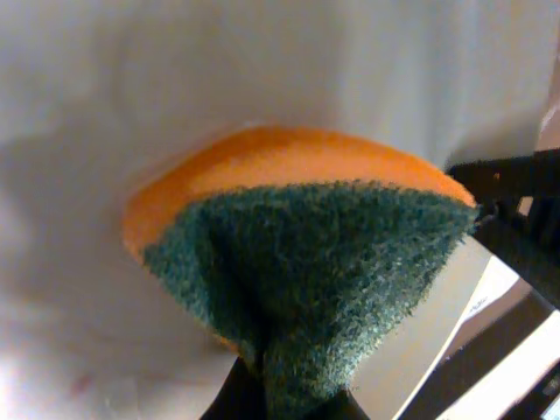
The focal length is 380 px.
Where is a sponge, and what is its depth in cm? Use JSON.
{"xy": [295, 232], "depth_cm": 6.4}
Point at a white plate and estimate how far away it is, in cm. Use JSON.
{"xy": [78, 89], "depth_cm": 5.9}
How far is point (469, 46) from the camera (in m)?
0.108
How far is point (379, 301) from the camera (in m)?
0.070
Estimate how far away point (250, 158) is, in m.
0.071
